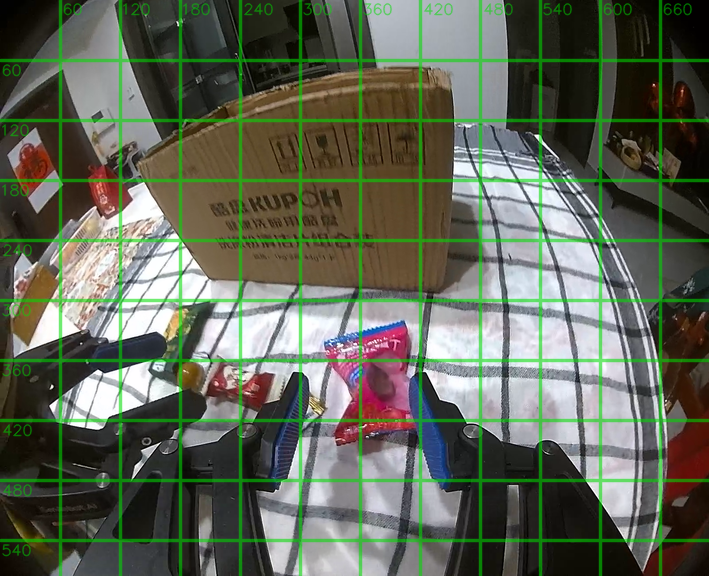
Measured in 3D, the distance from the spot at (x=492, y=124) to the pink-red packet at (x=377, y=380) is 53.7 inches.
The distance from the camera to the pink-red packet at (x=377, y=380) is 5.9 inches.
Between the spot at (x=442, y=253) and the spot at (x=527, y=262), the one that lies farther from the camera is the spot at (x=527, y=262).
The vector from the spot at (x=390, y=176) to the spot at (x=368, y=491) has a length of 7.0 inches.
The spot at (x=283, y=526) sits 4.9 inches from the camera.
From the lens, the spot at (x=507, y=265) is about 8.4 inches away.
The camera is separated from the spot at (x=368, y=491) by 5.3 inches.
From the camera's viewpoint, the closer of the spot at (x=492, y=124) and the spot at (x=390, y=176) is the spot at (x=390, y=176).
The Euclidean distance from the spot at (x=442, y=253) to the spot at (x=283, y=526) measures 8.1 inches.
